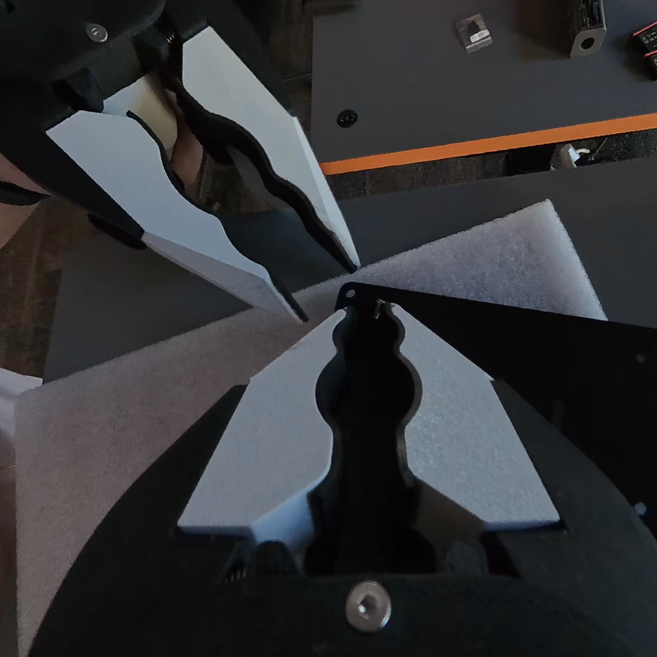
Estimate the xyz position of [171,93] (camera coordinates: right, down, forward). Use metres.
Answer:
(-0.064, -0.098, 0.173)

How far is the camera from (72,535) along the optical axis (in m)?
0.19

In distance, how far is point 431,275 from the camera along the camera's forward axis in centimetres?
16.2

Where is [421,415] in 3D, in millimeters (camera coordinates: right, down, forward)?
(22, 20, 83)

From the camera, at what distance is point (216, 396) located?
7.13 inches

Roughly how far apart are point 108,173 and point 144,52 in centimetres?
4.8

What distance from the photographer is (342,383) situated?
4.22 inches

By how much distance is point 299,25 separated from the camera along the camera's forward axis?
5.638 ft

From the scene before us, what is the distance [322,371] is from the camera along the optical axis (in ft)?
0.33

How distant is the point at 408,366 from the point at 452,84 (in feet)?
2.15

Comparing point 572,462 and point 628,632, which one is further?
point 572,462

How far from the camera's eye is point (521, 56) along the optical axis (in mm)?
567

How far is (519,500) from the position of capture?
0.06 m

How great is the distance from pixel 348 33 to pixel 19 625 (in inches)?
32.85

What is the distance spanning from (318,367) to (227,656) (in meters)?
0.06

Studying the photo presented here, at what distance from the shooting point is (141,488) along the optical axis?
7.4 cm

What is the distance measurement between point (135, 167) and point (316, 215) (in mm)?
64

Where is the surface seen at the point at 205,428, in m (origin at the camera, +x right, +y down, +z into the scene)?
(-0.026, 0.022, 0.086)

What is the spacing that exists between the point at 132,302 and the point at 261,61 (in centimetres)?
13.2

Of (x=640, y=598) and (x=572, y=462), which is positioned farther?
(x=572, y=462)
